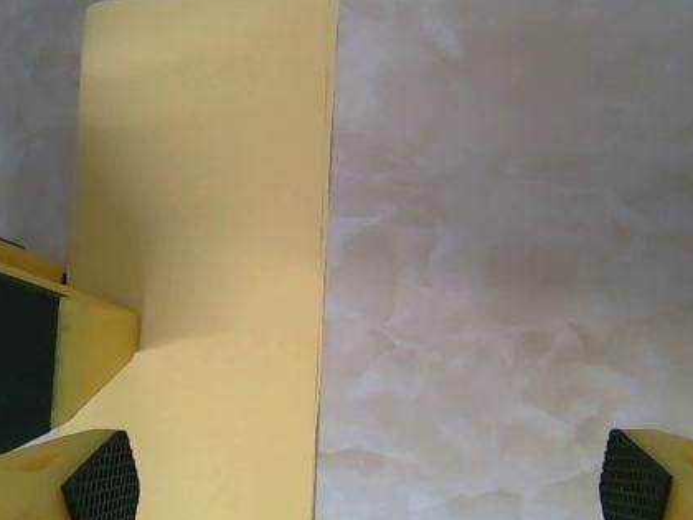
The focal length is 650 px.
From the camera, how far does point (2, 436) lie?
0.166m

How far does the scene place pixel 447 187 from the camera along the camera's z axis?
173 mm

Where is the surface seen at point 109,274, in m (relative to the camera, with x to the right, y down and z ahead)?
(-0.084, 0.005, 0.234)

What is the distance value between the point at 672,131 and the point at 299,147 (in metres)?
0.103

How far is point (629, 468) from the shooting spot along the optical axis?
0.087 meters

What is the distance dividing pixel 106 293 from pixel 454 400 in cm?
13.3

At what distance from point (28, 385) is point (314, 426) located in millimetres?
76

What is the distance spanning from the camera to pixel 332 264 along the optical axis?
0.620ft

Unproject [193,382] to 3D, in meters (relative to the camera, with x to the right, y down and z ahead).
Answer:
(-0.049, 0.039, 0.212)

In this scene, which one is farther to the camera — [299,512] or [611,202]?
[299,512]

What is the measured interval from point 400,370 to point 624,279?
0.063 meters

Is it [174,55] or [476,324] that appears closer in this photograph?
[476,324]

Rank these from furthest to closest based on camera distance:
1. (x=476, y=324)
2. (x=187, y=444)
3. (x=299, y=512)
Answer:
(x=187, y=444) → (x=299, y=512) → (x=476, y=324)

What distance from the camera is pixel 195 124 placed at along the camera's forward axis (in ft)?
0.716

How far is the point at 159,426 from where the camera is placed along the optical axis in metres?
0.219

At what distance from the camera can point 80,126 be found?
0.813 feet

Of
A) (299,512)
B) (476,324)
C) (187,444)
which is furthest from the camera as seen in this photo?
(187,444)

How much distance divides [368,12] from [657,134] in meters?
0.089

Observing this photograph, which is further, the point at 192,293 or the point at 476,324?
the point at 192,293

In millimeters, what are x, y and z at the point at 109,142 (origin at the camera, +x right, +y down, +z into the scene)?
(-87, -43, 239)

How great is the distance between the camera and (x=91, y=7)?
0.249 metres

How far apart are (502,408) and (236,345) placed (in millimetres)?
85

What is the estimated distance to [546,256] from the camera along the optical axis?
6.26 inches
